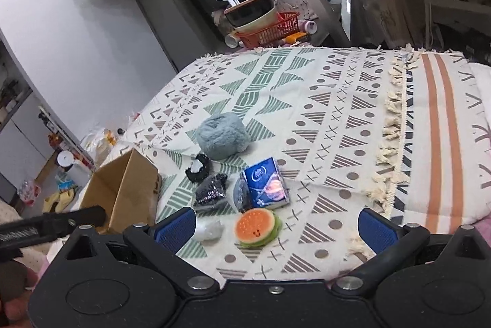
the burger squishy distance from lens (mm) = 328
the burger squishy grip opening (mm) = 64
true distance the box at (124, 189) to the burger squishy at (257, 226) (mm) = 243
